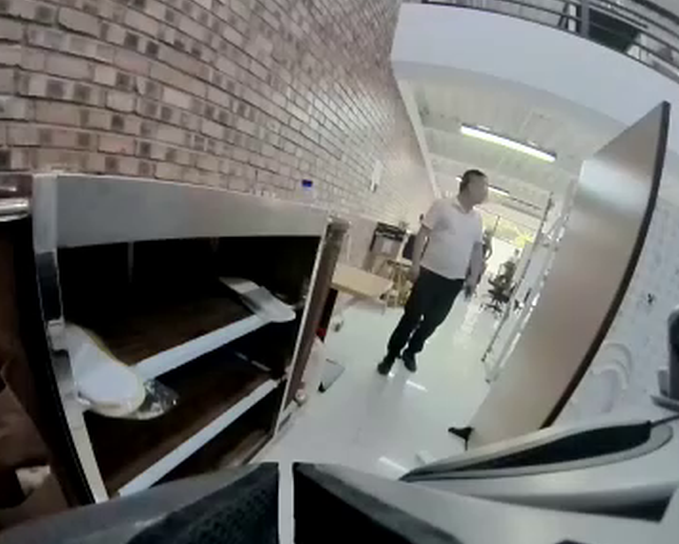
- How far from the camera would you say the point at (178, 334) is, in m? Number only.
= 0.536
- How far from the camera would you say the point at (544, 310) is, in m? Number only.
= 1.502
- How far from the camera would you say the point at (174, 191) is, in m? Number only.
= 0.361
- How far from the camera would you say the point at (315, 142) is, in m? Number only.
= 1.732
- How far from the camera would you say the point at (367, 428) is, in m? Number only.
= 1.538
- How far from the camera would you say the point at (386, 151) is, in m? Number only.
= 3.217
